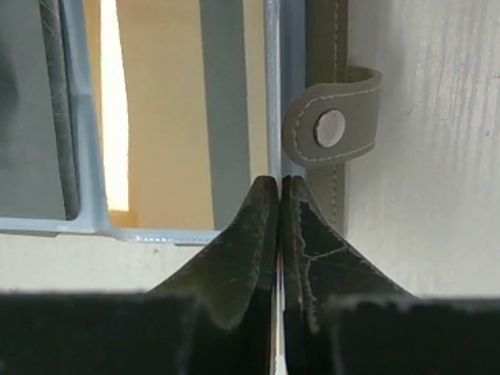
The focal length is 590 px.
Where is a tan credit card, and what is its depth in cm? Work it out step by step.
Position in the image: (175, 12)
Opposite edges: (96, 98), (266, 92)
Size in pixels = sqrt((266 - 96)^2 + (98 - 92)^2) = 170 px
True size ≈ 5.4 cm
Depth = focal length * true size / size in pixels = 590 * 5.4 / 170 = 18.7 cm
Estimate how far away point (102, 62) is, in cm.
18.1
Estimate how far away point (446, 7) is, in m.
0.174
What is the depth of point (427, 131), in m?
0.185
